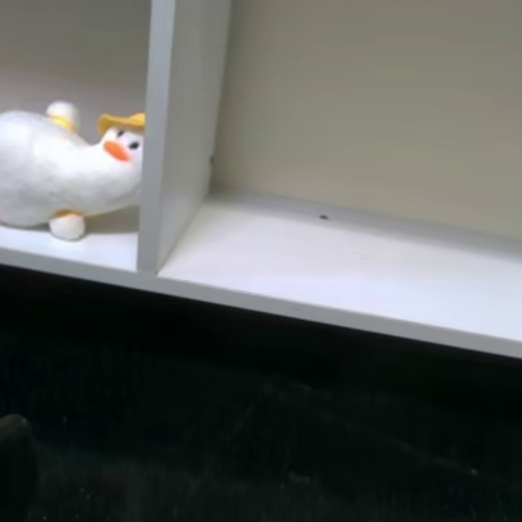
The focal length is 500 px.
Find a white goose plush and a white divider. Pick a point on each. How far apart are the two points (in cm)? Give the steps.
White goose plush: at (50, 180), depth ≈ 31.4 cm
White divider: at (189, 22), depth ≈ 28.2 cm
Offset in the image plane ≈ 12.5 cm
Depth offset = 31.4 − 28.2 = 3.2 cm
Total distance = √(offset in the image plane² + depth offset²) = √(12.5² + 3.2²) = 12.9 cm
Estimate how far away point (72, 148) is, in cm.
31.7
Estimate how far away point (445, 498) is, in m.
0.31
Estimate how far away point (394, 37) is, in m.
0.42
